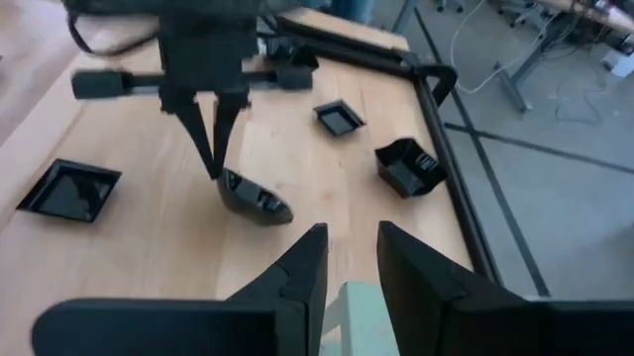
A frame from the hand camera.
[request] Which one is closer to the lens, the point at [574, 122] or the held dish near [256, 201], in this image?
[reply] held dish near [256, 201]
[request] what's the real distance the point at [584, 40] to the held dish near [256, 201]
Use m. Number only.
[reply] 4.85
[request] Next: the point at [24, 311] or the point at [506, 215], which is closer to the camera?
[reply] point at [24, 311]
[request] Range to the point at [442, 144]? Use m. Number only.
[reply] 0.51
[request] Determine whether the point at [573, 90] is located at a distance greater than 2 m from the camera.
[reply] Yes.
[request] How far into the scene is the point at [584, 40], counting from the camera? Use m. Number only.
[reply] 3.64
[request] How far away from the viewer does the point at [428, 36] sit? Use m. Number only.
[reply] 3.02
